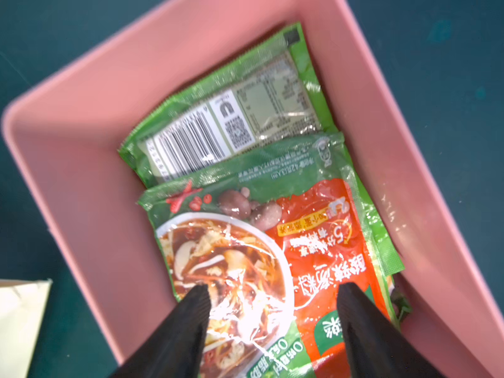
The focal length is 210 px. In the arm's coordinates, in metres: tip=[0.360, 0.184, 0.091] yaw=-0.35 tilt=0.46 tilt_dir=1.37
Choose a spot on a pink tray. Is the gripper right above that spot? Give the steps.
Pink tray: pixel (68, 122)
Going straight down, the gripper lands at: (281, 273)
Gap right in the picture ~ -0.115 m
Gap up in the picture ~ 0.081 m
Picture right, in the arm's axes = (cos(yaw), sin(yaw)) = (cos(-0.35), sin(-0.35)) = (0.939, -0.343)
Picture up, in the arm's axes = (-sin(yaw), cos(yaw)) = (0.343, 0.939)
Move = gap right * picture right + gap up * picture up = -0.115 * (0.939, -0.343) + 0.081 * (0.343, 0.939) = (-0.080, 0.116) m
New position = tip + move = (0.360, 0.184) + (-0.080, 0.116) = (0.280, 0.300) m
Distance to move = sqrt((-0.080)**2 + 0.116**2) = 0.141 m
Lined up (within 0.02 m)? 0.141 >= 0.02, so no
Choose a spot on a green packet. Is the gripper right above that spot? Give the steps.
Green packet: pixel (260, 101)
Going straight down, the gripper lands at: (281, 273)
Gap right in the picture ~ -0.014 m
Gap up in the picture ~ 0.098 m
Picture right, in the arm's axes = (cos(yaw), sin(yaw)) = (cos(-0.35), sin(-0.35)) = (0.939, -0.343)
Picture up, in the arm's axes = (-sin(yaw), cos(yaw)) = (0.343, 0.939)
Move = gap right * picture right + gap up * picture up = -0.014 * (0.939, -0.343) + 0.098 * (0.343, 0.939) = (0.020, 0.097) m
New position = tip + move = (0.360, 0.184) + (0.020, 0.097) = (0.380, 0.281) m
Distance to move = sqrt(0.020**2 + 0.097**2) = 0.099 m
Lined up (within 0.02 m)? 0.099 >= 0.02, so no
